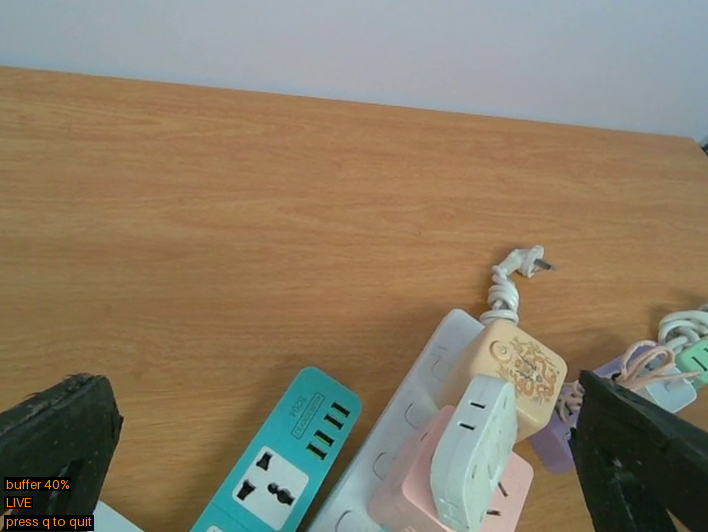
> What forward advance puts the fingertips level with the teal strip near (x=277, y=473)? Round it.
12 cm
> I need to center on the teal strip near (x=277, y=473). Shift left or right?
Left
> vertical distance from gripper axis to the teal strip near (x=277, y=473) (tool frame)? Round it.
18 cm down
